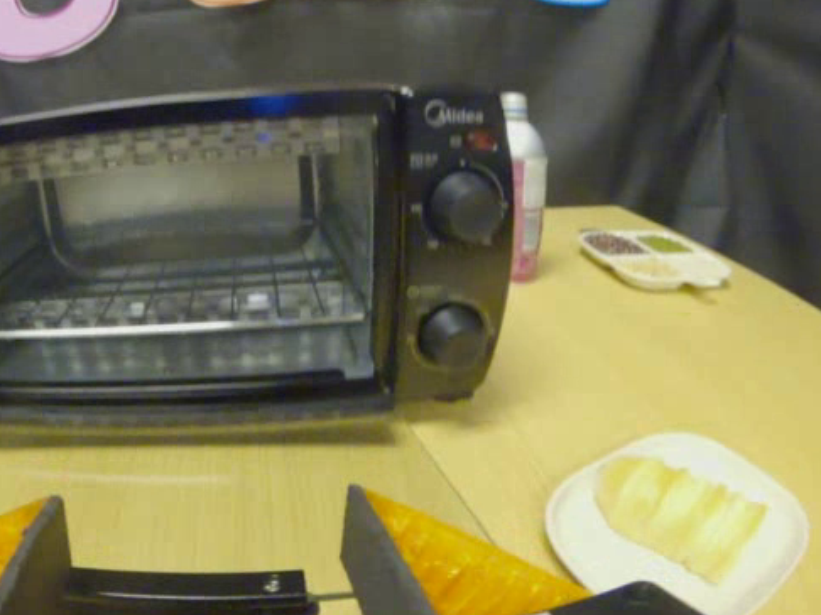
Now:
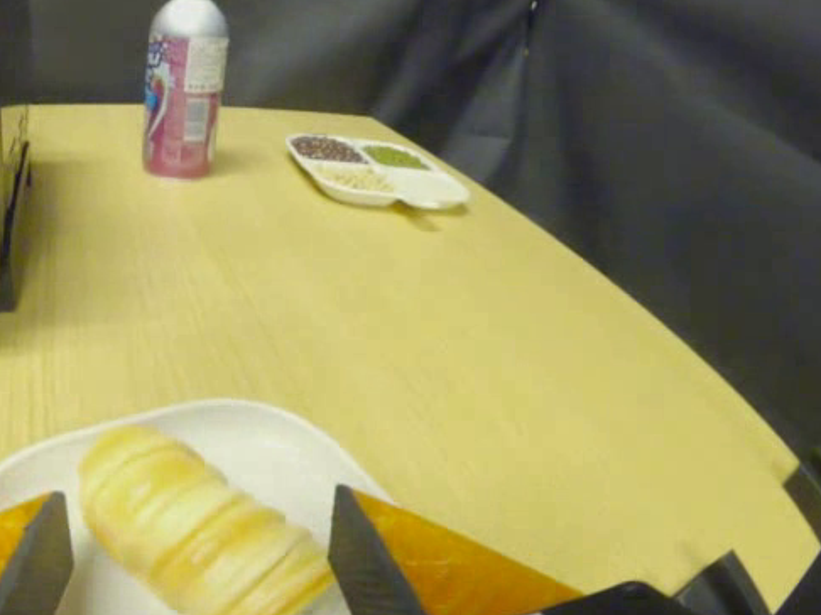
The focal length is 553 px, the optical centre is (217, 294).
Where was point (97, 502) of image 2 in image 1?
[647, 508]
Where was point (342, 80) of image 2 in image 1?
[593, 173]
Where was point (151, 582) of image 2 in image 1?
[679, 551]
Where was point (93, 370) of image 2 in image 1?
[559, 437]
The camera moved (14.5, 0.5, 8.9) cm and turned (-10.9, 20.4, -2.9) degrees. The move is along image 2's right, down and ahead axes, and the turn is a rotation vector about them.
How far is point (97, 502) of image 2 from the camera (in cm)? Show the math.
In image 1: (647, 508)
Lens distortion: too large to triangulate
Estimated depth ≈ 15.1 cm
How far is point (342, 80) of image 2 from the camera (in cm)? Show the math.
In image 1: (593, 173)
Lens distortion: too large to triangulate
Estimated depth ≈ 70.3 cm
